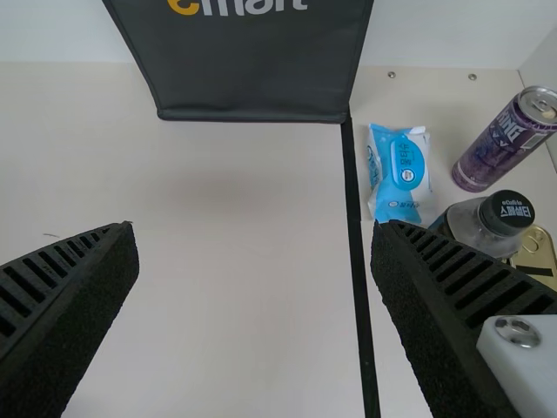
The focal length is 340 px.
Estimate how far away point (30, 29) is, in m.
0.54
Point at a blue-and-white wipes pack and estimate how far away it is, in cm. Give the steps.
Location: (399, 152)
Endpoints: (369, 175), (429, 175)
Span in the image = 429 − 369 = 60 px
True span ≈ 8.0 cm
Distance = focal length × true span ÷ span in the image = 340 × 8.0 ÷ 60 = 45.3 cm
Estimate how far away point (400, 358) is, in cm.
40.0
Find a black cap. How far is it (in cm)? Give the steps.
Location: (507, 212)
Endpoints: (486, 226), (527, 199)
Span in the image = √((527 − 486)² + (226 − 199)²) = 49 px
True span ≈ 4.1 cm
Distance = focal length × true span ÷ span in the image = 340 × 4.1 ÷ 49 = 28.4 cm
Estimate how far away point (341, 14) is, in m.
0.38
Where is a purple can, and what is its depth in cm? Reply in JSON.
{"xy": [526, 122], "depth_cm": 35.6}
